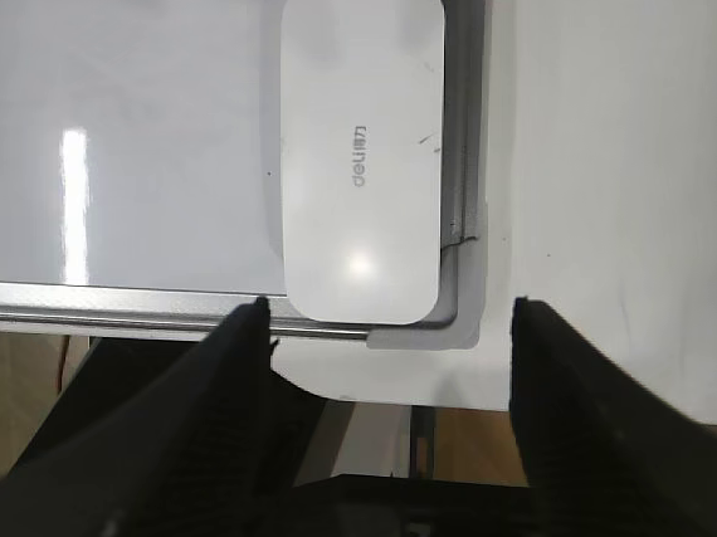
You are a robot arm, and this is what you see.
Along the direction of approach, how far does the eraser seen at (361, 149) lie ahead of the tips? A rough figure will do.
That'd be 12cm.
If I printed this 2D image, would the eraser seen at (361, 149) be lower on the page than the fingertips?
No.
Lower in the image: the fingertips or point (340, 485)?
Point (340, 485) is lower in the image.
